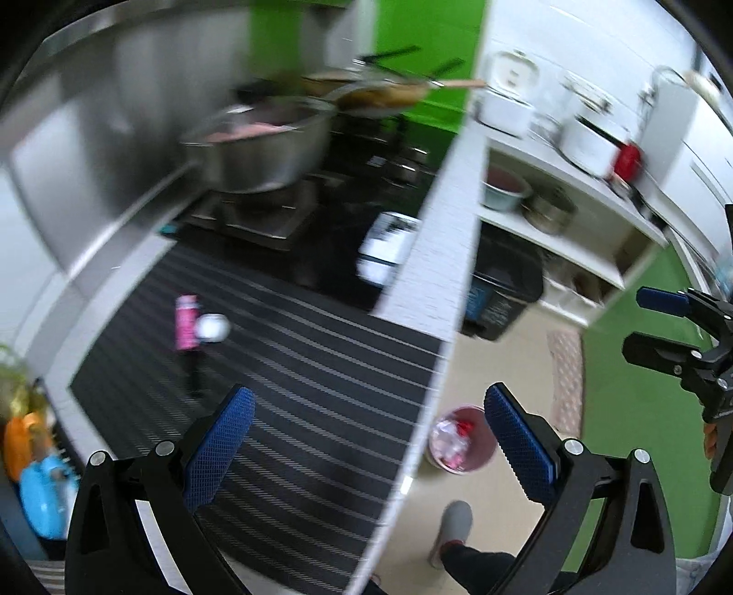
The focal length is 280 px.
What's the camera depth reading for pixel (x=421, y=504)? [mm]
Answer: Around 823 millimeters.
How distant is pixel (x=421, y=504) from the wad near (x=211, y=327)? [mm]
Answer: Around 938 millimeters.
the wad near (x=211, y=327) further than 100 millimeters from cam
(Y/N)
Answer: Y.
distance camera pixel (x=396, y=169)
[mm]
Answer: Around 467 millimeters.
